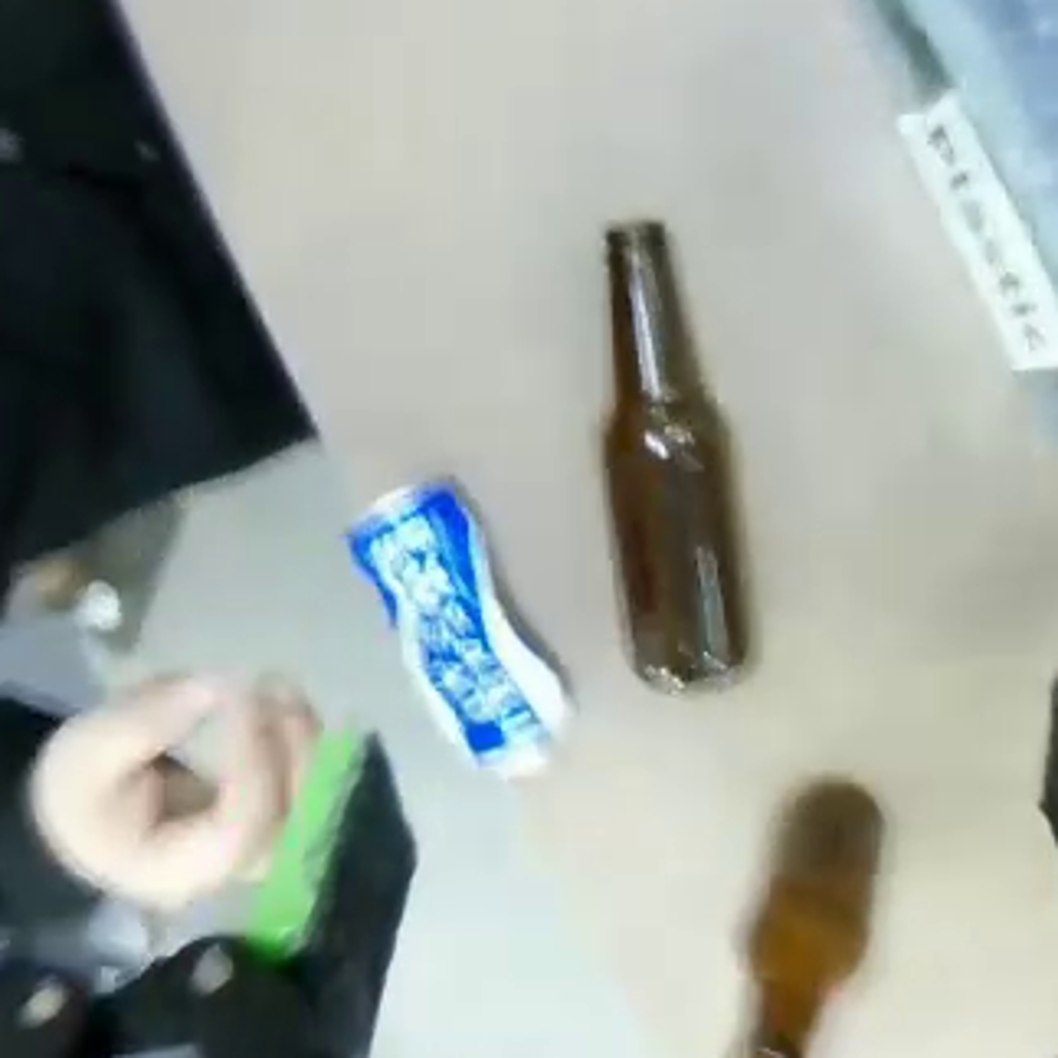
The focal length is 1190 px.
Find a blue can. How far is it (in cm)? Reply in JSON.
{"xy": [502, 699], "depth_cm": 50.6}
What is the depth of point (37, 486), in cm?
52.0
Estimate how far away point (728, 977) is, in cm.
55.1
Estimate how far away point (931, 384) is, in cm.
48.8
